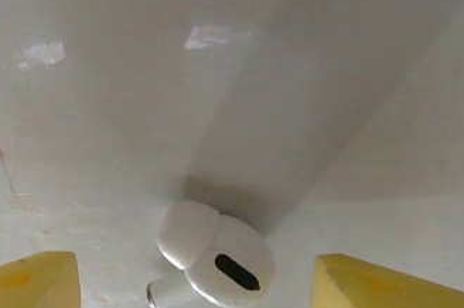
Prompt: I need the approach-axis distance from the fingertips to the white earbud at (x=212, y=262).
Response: 0.7 cm.

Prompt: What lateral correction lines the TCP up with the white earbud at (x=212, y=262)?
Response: 0.3 cm to the right.

